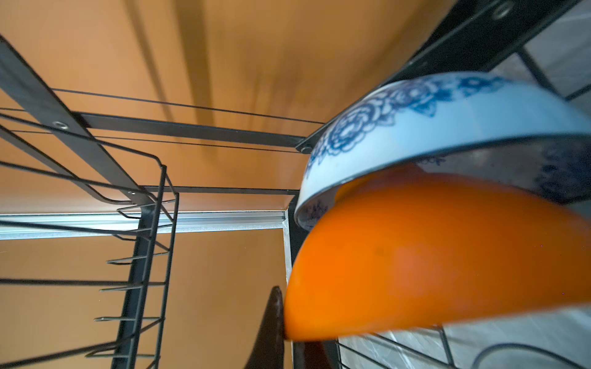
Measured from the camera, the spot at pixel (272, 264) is twenty-four inches away.
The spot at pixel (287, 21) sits six inches from the camera.
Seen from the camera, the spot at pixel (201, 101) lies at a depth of nine inches.
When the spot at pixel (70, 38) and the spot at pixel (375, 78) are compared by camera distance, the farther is the spot at pixel (375, 78).
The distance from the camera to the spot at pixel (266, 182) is seventeen inches.
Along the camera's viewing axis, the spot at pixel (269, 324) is three inches out.
